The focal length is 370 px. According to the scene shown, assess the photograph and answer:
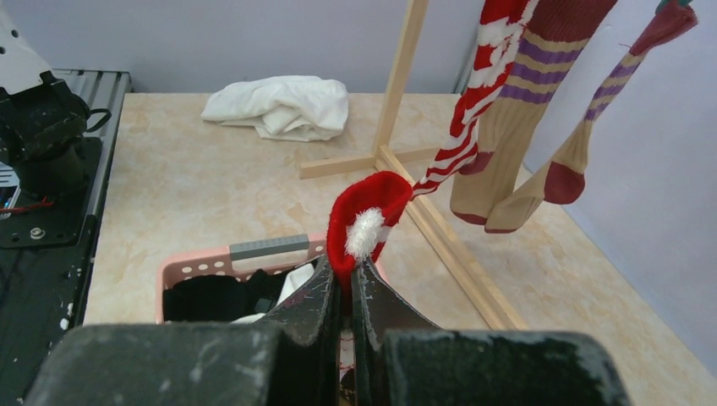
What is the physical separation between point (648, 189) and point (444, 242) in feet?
1.06

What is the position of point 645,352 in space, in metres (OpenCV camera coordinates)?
(0.371, 0.190, 0.467)

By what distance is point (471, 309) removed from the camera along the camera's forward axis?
0.46 metres

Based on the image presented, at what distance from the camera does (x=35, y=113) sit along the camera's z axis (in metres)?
0.37

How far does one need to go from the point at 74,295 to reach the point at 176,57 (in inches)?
19.19

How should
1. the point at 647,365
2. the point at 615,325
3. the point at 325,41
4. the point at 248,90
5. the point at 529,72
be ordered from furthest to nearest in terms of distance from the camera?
the point at 325,41
the point at 248,90
the point at 615,325
the point at 647,365
the point at 529,72

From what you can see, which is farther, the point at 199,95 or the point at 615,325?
the point at 199,95

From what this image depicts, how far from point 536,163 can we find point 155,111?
715 millimetres

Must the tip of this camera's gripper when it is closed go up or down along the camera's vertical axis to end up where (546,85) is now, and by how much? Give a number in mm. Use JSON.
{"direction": "up", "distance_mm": 125}

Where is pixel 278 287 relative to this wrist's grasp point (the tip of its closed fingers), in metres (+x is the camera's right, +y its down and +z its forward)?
(-0.078, 0.062, 0.223)

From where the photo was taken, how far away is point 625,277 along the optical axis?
55.7 cm

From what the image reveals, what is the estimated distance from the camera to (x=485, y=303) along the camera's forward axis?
17.72 inches

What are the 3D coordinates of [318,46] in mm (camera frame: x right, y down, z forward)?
(-83, -328, 749)

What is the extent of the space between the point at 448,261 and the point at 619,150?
34.6 centimetres

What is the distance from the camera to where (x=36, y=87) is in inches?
14.43

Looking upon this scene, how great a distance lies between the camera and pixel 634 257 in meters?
0.56

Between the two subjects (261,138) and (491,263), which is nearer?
(491,263)

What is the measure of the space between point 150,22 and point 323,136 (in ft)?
1.20

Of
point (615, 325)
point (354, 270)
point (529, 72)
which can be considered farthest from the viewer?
point (615, 325)

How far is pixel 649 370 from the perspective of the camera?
0.45 m

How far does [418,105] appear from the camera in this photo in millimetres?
808

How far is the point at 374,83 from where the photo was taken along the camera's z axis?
0.85m

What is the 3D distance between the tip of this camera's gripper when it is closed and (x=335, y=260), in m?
0.03

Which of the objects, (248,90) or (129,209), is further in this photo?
(248,90)

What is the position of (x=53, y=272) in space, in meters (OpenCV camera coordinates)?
(-0.330, 0.073, 0.391)

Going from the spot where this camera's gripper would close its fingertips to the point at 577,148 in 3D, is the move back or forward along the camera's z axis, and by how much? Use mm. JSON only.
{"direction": "forward", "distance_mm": 172}

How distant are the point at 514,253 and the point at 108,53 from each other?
77.3cm
